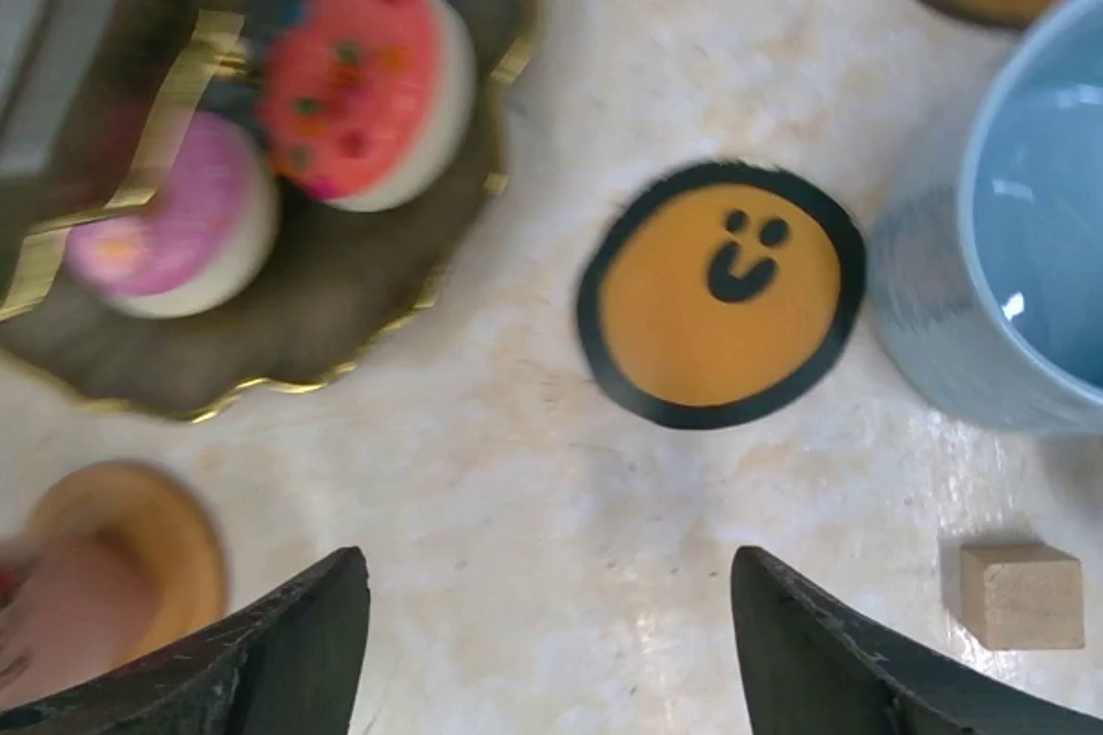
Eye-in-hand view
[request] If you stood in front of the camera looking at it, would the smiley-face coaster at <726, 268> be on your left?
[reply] yes
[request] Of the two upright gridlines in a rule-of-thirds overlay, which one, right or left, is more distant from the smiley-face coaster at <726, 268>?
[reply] left
